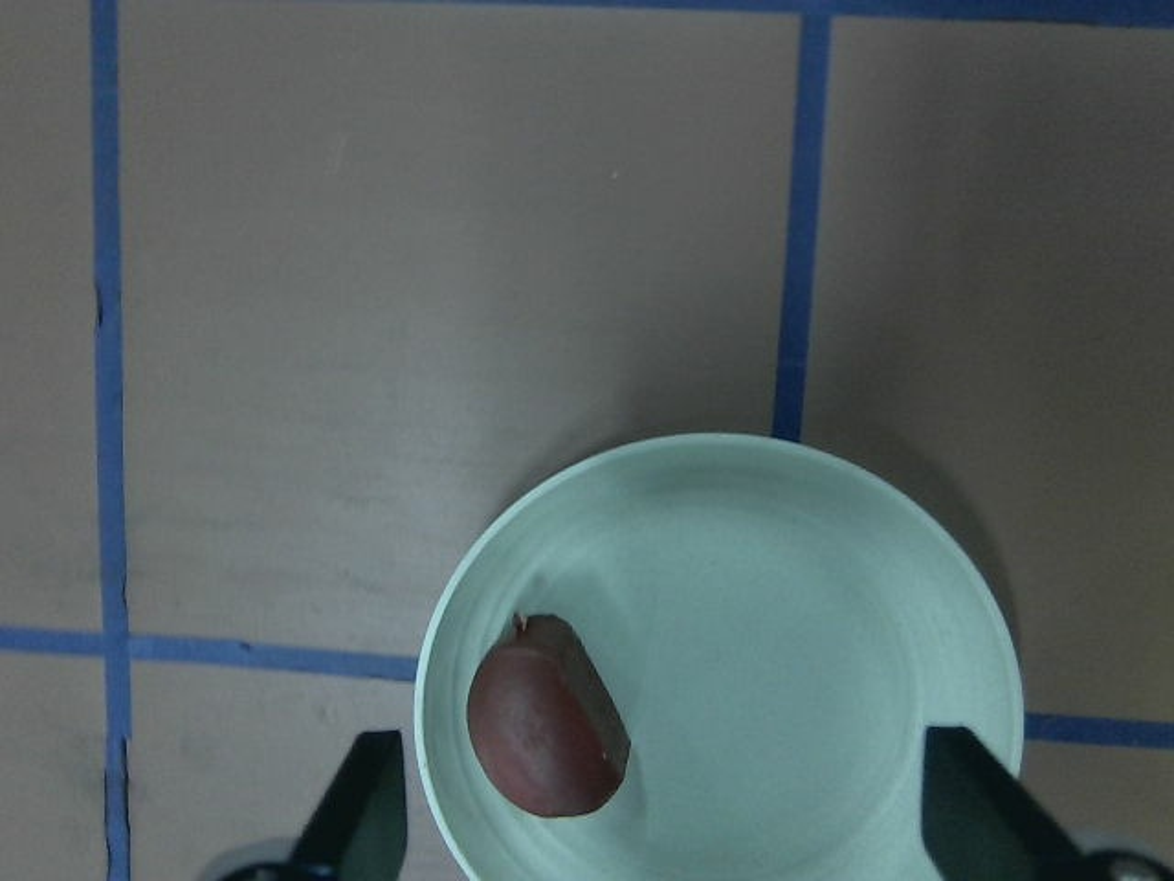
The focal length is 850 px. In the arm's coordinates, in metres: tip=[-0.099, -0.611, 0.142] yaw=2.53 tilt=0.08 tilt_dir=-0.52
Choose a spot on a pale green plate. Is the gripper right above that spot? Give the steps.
Pale green plate: at (780, 619)
Going straight down, the gripper lands at: (659, 564)
Gap right in the picture ~ 0.042 m
Gap up in the picture ~ -0.020 m
Picture right, in the arm's axes = (cos(yaw), sin(yaw)) = (cos(2.53), sin(2.53)) = (-0.819, 0.574)
Picture up, in the arm's axes = (-sin(yaw), cos(yaw)) = (-0.574, -0.819)
Move = gap right * picture right + gap up * picture up = 0.042 * (-0.819, 0.574) + (-0.020) * (-0.574, -0.819) = (-0.023, 0.040) m
New position = tip + move = (-0.099, -0.611) + (-0.023, 0.040) = (-0.122, -0.571) m
Distance to move = sqrt((-0.023)**2 + 0.040**2) = 0.046 m
Lined up (within 0.02 m)? 0.046 >= 0.02, so no
